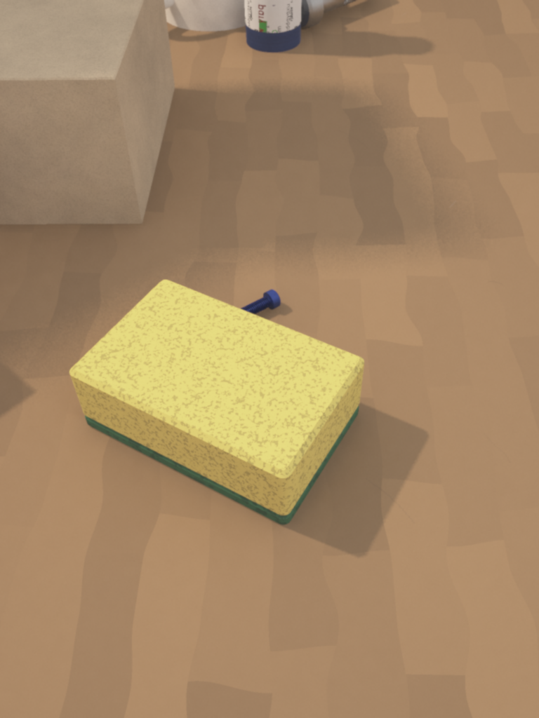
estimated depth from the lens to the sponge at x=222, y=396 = 0.262 m
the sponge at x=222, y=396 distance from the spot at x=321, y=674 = 0.101 m
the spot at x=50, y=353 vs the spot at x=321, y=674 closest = the spot at x=321, y=674
